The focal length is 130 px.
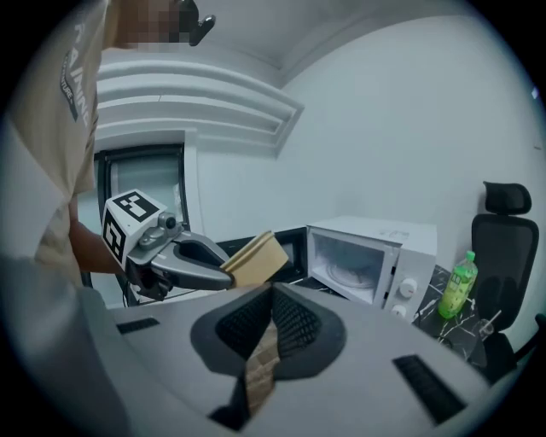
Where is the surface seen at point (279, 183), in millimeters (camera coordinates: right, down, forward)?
(59, -433, 1528)

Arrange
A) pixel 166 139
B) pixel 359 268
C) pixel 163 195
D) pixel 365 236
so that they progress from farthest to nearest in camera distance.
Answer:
pixel 163 195, pixel 166 139, pixel 359 268, pixel 365 236

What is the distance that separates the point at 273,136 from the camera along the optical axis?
145.4 centimetres

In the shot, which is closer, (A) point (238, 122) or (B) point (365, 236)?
(B) point (365, 236)

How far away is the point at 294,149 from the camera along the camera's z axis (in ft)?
4.11

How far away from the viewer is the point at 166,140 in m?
0.91

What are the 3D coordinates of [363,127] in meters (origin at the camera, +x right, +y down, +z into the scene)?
(0.630, -0.644, 0.688)

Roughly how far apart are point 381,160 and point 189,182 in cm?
145.8

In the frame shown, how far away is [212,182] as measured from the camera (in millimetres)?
1121

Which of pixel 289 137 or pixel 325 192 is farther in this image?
pixel 289 137

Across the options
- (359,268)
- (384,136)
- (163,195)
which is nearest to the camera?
(359,268)

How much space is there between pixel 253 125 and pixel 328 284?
1.63 meters

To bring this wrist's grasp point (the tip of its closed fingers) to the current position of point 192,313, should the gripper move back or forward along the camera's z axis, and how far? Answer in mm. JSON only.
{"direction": "back", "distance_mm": 52}

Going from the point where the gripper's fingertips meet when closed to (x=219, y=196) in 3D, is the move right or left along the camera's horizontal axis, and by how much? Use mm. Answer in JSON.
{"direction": "left", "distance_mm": 519}

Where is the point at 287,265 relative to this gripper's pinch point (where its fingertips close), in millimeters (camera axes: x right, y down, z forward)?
(62, 141, 403)

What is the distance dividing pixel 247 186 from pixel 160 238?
4.090 ft

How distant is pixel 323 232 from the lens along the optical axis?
1.428 feet

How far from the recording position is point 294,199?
1363 millimetres

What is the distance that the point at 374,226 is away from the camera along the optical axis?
1.202 feet

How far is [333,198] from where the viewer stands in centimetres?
100.3

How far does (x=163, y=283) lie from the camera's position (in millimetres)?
143

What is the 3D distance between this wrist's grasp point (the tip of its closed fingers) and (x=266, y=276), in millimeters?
62

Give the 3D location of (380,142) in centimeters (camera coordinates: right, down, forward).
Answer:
(69.9, -50.4, 62.8)

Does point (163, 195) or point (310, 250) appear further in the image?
point (163, 195)

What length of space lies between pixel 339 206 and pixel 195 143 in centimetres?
134.7

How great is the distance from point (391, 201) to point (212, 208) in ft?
4.65

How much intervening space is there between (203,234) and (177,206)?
47.2 cm
